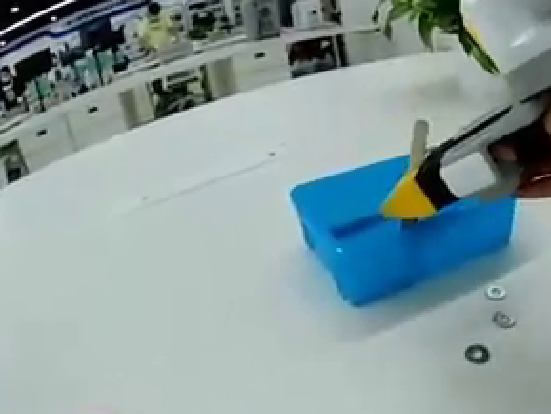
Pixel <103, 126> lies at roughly 237.4 centimeters from the camera.
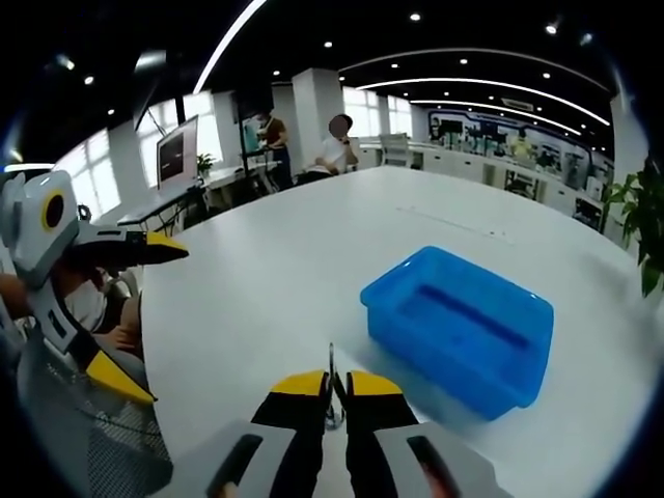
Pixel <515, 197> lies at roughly 60.1 centimeters from the camera.
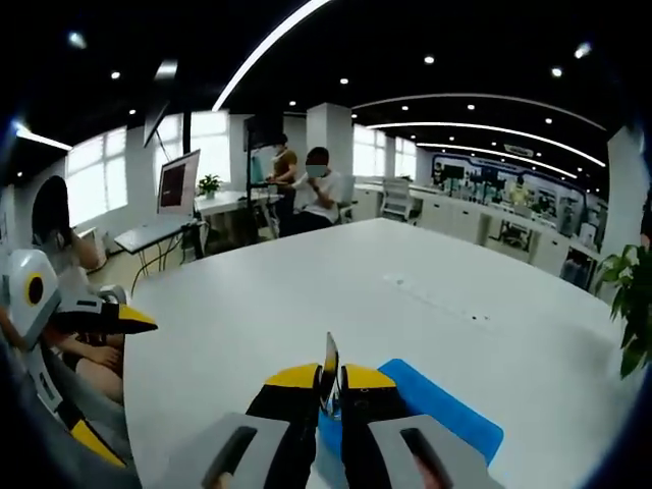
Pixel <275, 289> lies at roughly 46.3 centimeters from the camera.
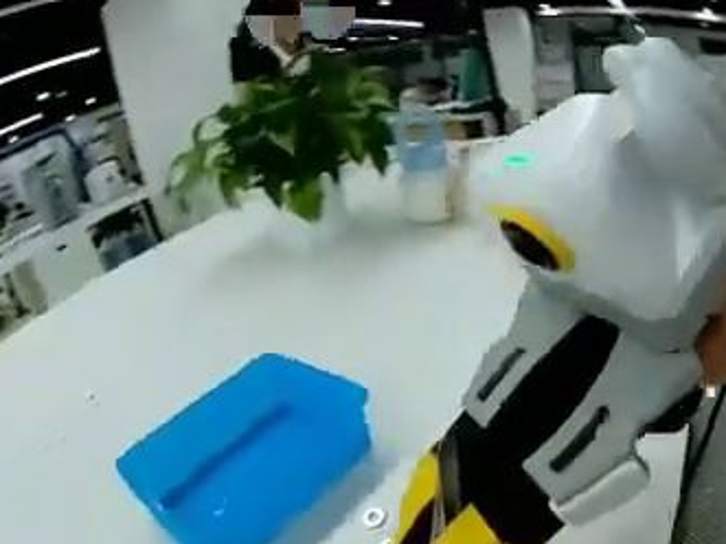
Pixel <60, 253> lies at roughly 216.9 centimeters from the camera.
